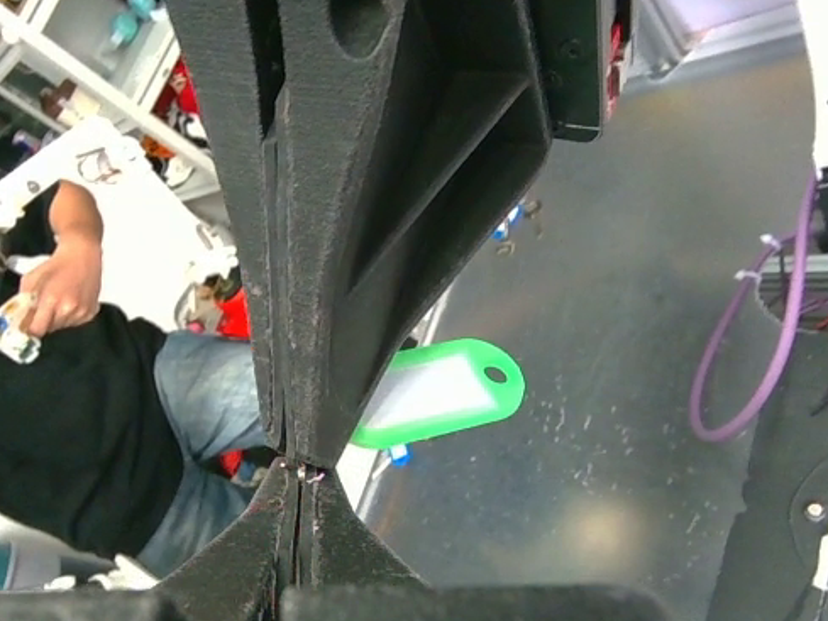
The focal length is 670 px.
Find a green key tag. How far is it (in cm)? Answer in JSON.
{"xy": [451, 386], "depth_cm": 13.5}
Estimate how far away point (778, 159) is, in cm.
56.8
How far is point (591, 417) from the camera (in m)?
0.60
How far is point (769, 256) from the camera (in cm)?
53.9
